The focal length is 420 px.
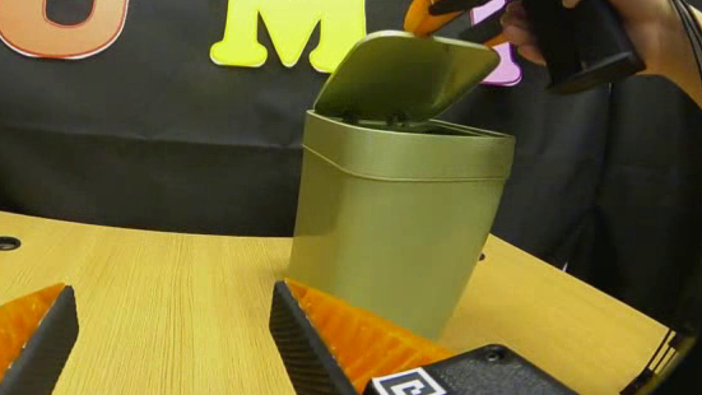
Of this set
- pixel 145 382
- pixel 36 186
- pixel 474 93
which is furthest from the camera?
pixel 474 93

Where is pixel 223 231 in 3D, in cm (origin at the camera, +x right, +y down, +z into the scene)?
(-23.2, 7.4, 73.3)

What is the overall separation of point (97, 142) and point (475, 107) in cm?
79.6

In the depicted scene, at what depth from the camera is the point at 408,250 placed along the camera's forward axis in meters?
0.358

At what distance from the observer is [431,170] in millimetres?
332

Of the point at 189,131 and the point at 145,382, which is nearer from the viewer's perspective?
the point at 145,382

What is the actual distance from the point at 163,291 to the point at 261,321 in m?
0.126

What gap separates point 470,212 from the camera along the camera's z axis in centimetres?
36.5

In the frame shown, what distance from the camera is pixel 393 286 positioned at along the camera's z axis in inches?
14.58

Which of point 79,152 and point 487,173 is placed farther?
point 79,152

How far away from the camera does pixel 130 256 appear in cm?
49.8

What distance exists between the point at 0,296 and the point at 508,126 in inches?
39.07

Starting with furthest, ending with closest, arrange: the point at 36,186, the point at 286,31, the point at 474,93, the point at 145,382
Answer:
the point at 474,93, the point at 286,31, the point at 36,186, the point at 145,382

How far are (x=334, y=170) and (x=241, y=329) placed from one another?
0.716 feet

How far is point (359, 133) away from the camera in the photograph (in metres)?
0.321

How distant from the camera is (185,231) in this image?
70.2cm

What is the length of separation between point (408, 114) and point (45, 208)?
2.074ft

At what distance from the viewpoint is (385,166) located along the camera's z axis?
322 millimetres

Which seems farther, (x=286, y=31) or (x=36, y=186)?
(x=286, y=31)

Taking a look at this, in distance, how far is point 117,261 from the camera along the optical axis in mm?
475

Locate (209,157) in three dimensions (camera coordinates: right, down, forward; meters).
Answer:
(-0.249, -0.079, 0.685)

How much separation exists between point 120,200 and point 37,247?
0.220 meters

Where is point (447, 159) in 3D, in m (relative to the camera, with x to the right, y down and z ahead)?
(0.082, -0.031, 0.335)
